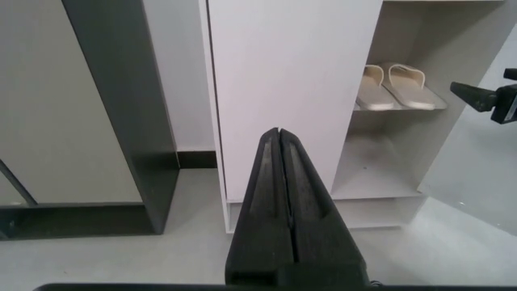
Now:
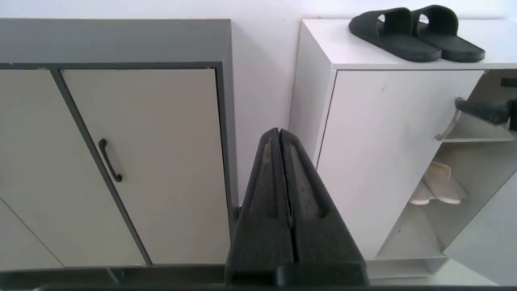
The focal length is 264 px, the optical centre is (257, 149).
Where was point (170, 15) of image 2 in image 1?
out of view
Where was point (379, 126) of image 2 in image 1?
out of view
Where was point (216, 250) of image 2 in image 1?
[114, 180]
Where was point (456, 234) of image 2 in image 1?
[431, 159]
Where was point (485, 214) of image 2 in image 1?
[465, 120]
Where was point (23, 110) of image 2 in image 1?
out of view
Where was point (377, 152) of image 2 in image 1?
out of view
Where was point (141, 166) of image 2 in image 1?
out of view
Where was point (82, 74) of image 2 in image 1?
out of view
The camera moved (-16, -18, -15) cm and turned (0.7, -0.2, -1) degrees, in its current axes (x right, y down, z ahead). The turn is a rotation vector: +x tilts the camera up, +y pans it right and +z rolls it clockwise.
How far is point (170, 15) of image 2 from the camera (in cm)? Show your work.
Match in image 1: out of view, so can't triangulate
Depth by eye ~ 48.6 cm
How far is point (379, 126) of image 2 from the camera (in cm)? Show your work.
Match in image 1: out of view, so can't triangulate
Depth by eye ~ 41.2 cm
